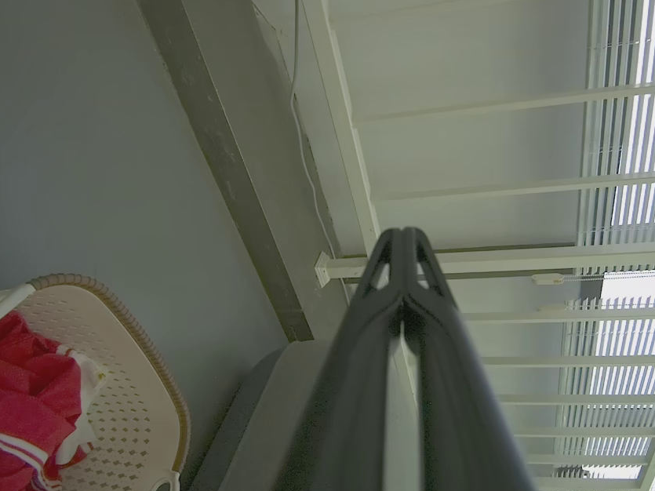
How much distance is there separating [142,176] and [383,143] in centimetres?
60.5

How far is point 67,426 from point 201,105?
49.2cm

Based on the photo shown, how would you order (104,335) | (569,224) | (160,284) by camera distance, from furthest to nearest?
(569,224) → (160,284) → (104,335)

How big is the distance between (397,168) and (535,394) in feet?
2.82

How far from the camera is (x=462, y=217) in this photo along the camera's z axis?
1.03 metres

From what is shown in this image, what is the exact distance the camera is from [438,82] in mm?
878

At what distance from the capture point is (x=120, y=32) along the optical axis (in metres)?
0.57

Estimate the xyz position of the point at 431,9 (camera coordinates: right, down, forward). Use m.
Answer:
(0.173, -0.400, 0.597)

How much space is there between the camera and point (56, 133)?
19.27 inches

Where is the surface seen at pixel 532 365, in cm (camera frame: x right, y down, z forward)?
(58.0, 34.6, 103.3)

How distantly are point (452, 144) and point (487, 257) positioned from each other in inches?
12.16

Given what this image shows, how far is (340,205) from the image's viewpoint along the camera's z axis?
1126mm

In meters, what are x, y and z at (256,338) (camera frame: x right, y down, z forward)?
(-0.150, 0.199, 0.872)

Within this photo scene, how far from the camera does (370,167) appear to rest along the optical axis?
3.453 ft

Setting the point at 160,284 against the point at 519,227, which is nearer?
the point at 160,284

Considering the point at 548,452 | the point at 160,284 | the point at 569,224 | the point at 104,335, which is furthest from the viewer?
the point at 548,452

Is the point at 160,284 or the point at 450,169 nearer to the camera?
the point at 160,284

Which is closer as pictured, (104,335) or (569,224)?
(104,335)

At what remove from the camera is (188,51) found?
0.62 metres

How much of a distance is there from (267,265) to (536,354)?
85.8 centimetres

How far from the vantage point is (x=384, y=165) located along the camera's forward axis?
104.1cm

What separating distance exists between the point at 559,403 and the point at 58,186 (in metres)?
1.36

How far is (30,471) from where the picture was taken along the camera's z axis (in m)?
0.39
